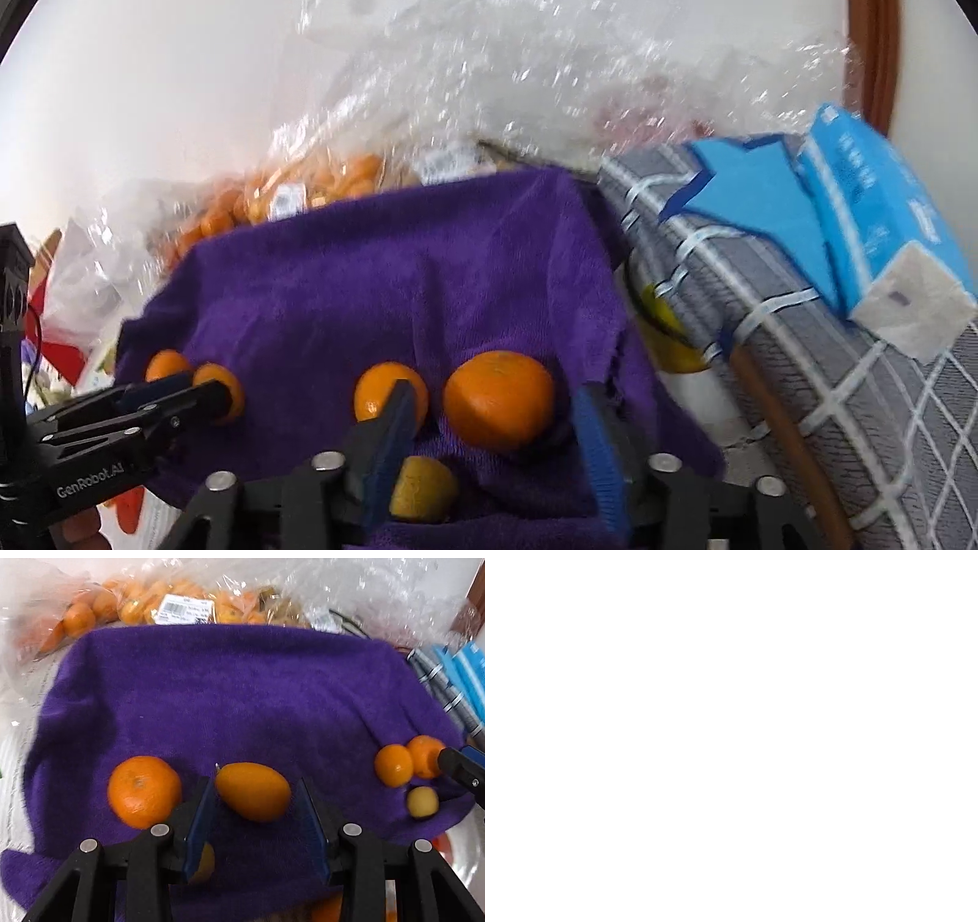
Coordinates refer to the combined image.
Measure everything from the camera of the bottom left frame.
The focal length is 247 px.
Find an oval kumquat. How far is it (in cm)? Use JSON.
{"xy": [253, 791], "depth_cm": 12.6}
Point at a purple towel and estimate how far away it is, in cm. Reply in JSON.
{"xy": [244, 691], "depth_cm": 20.4}
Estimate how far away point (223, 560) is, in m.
0.255
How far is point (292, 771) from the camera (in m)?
0.167
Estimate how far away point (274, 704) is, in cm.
20.2
